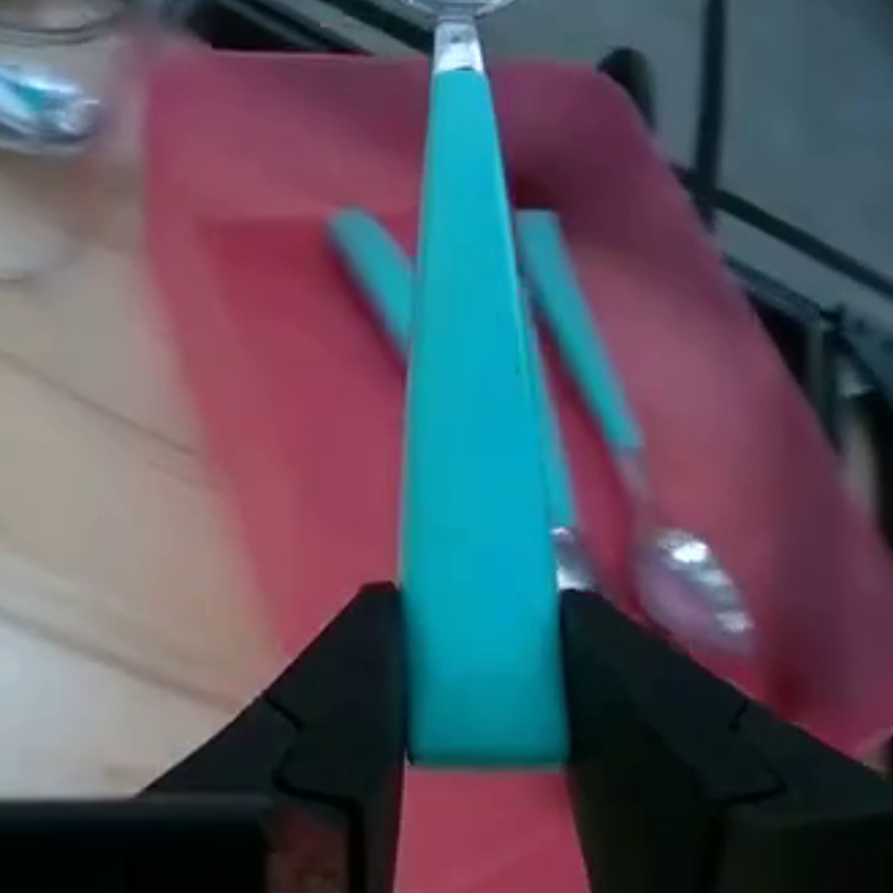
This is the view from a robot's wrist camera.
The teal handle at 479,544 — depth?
102 mm.
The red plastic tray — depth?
292 mm.
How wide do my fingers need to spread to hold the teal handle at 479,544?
17 mm.
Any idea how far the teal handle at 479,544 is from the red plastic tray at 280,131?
232 mm.
